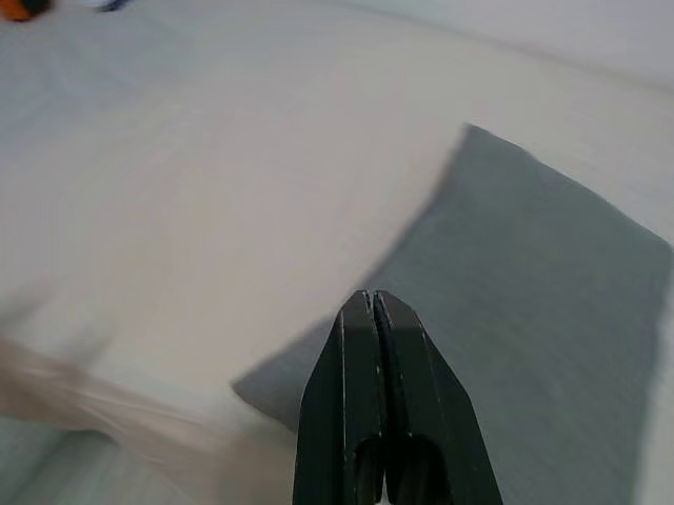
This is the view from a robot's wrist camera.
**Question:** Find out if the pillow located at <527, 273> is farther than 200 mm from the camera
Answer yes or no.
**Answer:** yes

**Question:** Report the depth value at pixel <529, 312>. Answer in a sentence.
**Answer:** The camera sees pixel <529, 312> at a depth of 320 mm.

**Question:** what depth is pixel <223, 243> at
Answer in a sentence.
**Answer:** The estimated depth of pixel <223, 243> from the camera is 442 mm.

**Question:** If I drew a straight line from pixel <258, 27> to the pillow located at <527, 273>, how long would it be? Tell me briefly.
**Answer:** Straight-line distance, pixel <258, 27> to the pillow located at <527, 273>: 669 mm.

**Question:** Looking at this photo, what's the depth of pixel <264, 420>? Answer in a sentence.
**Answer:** From where the picture was taken, pixel <264, 420> is about 338 mm away.

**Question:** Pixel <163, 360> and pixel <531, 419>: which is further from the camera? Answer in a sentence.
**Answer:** Of pixel <163, 360> and pixel <531, 419>, the camera is farther from pixel <163, 360>.

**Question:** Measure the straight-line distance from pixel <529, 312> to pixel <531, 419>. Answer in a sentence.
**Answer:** Pixel <529, 312> and pixel <531, 419> are 78 mm apart.

